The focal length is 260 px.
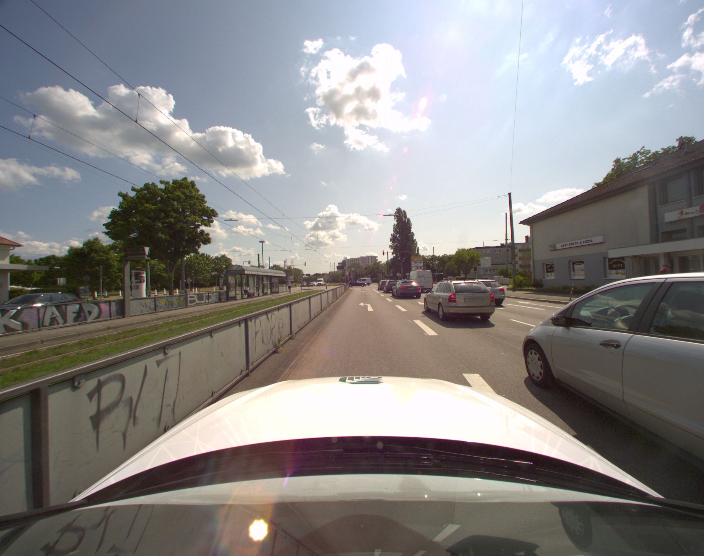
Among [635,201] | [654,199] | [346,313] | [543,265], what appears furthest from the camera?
[543,265]

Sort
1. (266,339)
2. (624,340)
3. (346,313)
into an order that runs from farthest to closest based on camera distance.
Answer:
(346,313), (266,339), (624,340)

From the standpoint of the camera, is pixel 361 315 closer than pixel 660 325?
No

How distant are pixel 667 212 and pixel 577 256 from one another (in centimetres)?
651

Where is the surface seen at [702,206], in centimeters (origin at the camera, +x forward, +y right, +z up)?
(1288, 1691, 336)

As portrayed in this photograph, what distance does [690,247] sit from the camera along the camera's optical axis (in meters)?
12.0

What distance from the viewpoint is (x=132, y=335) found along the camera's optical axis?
8.56m

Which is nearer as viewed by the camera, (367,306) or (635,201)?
(367,306)

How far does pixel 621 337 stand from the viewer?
2.35 m

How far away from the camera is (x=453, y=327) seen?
8.15 metres

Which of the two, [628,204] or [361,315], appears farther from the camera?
[628,204]

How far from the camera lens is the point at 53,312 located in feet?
31.7

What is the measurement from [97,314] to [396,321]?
41.6 ft

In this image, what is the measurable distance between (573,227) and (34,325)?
3107 cm

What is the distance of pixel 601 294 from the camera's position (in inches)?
109

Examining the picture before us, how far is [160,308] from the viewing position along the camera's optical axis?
1489 cm

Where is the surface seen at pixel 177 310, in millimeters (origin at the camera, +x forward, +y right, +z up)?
(15138, -10306, -1954)

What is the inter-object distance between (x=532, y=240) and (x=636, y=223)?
376 inches

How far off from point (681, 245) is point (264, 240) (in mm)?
66407

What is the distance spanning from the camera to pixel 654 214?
15.1 m

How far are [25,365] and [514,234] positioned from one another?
124 feet

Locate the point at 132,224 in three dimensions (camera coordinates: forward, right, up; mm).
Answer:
(23361, -19911, 4592)

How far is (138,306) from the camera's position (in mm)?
13399
